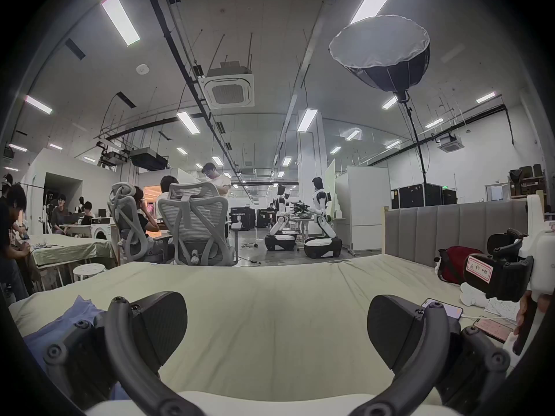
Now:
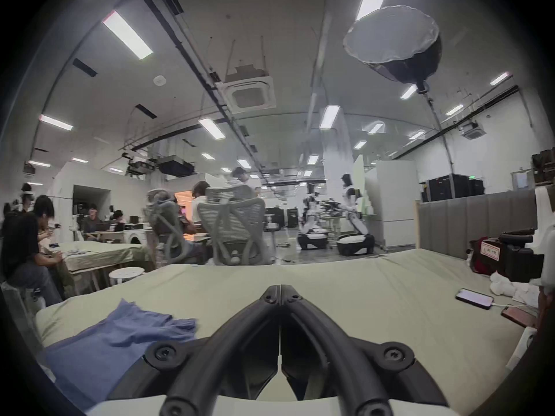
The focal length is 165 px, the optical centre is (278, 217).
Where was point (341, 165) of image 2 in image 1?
[315, 169]
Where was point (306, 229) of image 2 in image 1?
[274, 230]
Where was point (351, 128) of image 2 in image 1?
[329, 133]
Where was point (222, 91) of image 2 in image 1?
[203, 85]
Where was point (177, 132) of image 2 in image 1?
[153, 123]
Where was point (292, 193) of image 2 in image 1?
[265, 193]
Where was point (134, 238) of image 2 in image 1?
[100, 233]
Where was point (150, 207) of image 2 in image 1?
[112, 201]
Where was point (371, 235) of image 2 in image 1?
[338, 239]
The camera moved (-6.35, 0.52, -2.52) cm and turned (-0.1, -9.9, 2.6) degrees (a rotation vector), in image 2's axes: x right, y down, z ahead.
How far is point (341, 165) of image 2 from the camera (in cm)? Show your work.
Match in image 1: (315, 169)
Lens distortion: small
Corrected for the turn = (315, 169) rotated by (0.1, 9.9, -2.6) degrees = (344, 164)
Parallax in x = 344 - 341 = 3 px, too small to triangulate
Depth by eye ≈ 563.8 cm
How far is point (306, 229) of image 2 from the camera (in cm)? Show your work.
Match in image 1: (274, 230)
Lens distortion: small
Corrected for the turn = (274, 230) rotated by (0.1, 9.9, -2.6) degrees = (303, 229)
Parallax in x = 303 - 306 = -3 px, too small to triangulate
Depth by eye ≈ 381.4 cm
